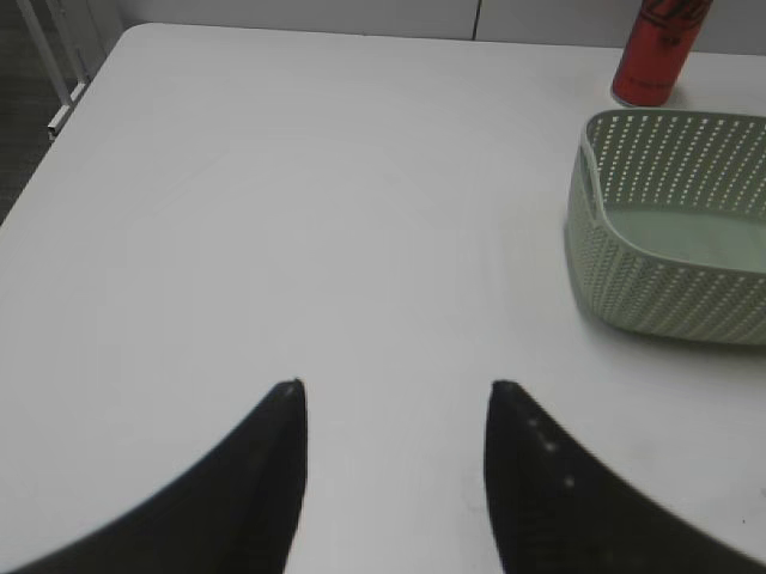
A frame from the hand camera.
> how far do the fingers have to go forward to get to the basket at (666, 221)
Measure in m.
0.367 m.
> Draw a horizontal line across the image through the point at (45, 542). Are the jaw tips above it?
Yes.
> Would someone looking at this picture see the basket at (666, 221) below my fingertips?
No.
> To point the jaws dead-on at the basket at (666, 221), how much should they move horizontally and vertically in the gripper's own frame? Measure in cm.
Go 22.7 cm to the right and 6.7 cm down.
